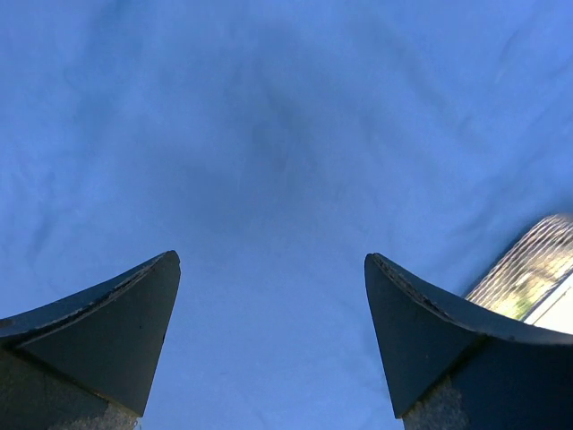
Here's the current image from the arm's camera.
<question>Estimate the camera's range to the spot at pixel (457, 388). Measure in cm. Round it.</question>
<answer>Roughly 7 cm.</answer>
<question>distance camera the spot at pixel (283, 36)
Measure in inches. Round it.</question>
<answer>Roughly 9 in.</answer>
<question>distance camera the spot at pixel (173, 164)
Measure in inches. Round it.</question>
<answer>Roughly 10 in.</answer>
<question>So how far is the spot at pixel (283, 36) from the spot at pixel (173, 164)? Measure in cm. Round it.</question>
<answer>Roughly 12 cm.</answer>
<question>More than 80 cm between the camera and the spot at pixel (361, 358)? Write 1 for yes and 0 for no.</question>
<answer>0</answer>
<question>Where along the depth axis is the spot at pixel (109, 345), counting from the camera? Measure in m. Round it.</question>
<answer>Roughly 0.09 m.</answer>
